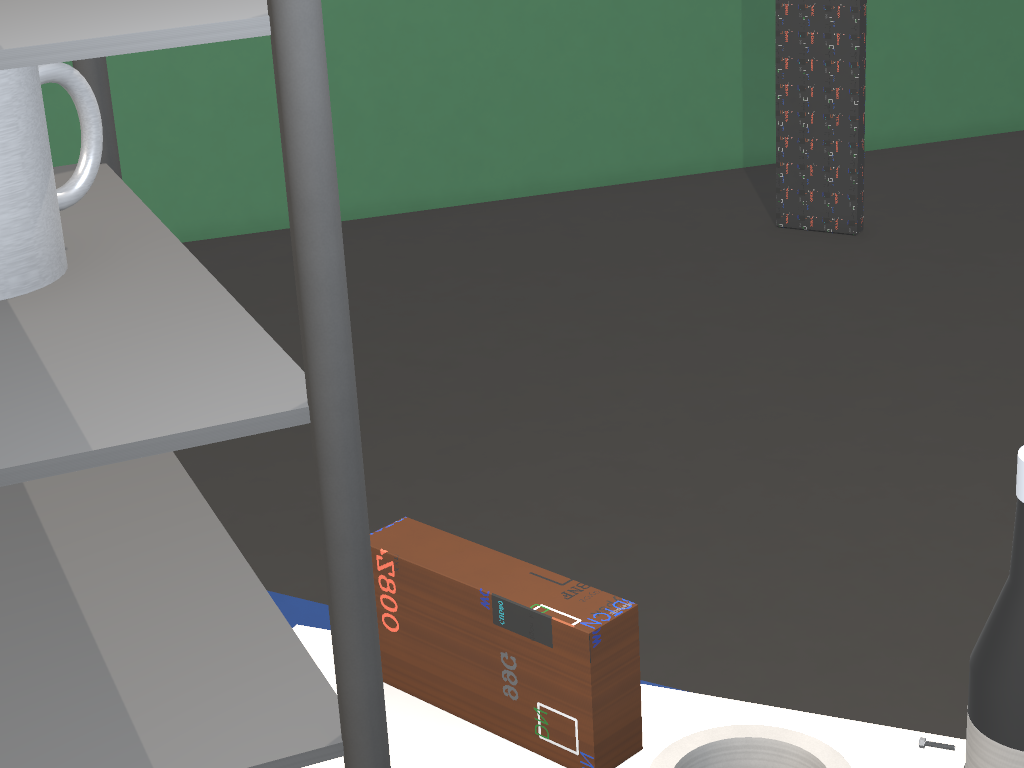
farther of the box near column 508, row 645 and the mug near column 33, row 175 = the box
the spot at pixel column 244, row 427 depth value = 656 mm
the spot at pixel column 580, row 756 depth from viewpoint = 936 mm
